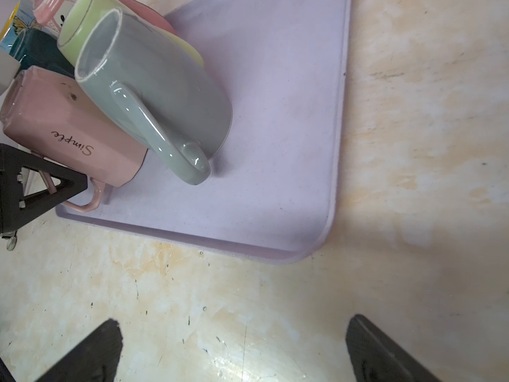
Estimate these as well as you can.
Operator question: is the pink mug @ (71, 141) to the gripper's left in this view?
yes
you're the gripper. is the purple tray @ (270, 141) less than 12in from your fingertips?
yes
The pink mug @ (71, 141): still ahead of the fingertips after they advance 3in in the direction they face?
yes
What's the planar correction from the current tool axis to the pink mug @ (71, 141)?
left: 6.1in / up: 1.3in
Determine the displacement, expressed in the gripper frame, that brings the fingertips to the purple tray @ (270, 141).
right: 1.1in / up: 1.6in / forward: 4.9in
